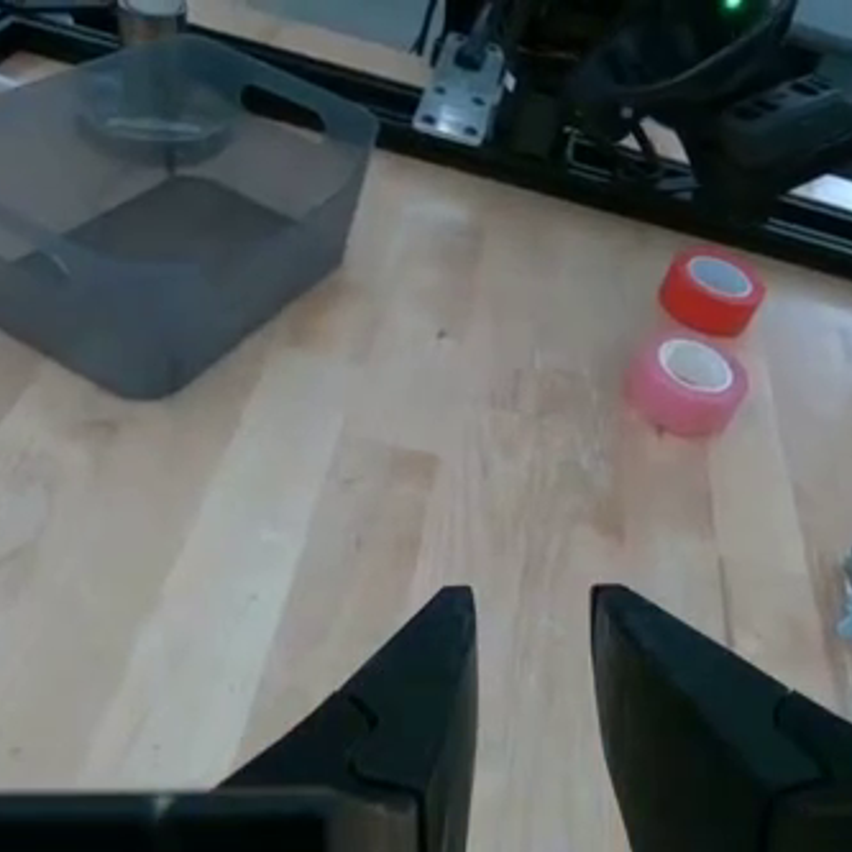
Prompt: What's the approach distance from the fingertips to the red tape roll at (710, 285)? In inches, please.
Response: Roughly 16.4 in.

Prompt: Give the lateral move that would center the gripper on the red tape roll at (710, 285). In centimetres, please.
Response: Right by 14.6 cm.

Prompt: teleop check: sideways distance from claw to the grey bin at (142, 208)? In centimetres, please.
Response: Left by 18.9 cm.

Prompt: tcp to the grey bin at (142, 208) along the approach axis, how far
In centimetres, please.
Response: Roughly 39.8 cm.

